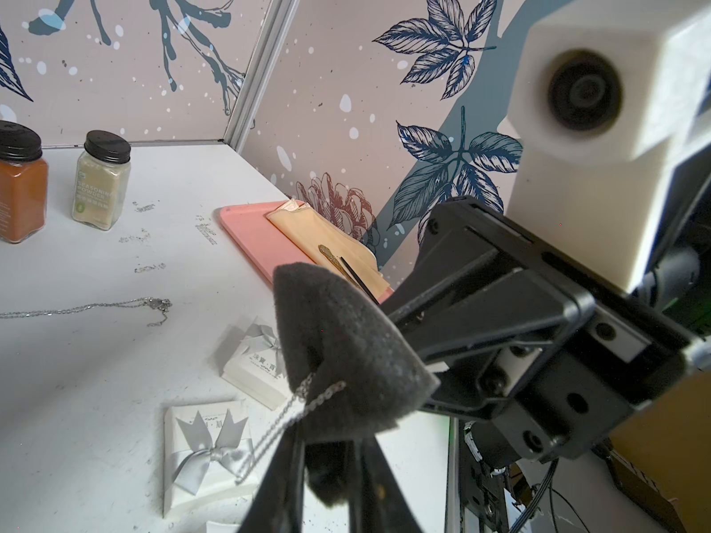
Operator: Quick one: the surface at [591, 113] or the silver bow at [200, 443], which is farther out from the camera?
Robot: The silver bow at [200, 443] is the more distant one.
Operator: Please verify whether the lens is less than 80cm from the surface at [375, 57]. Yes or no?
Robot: yes
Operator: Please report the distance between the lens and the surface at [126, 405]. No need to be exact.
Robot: 25cm.
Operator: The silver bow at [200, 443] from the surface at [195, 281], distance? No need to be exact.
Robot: I get 20cm.
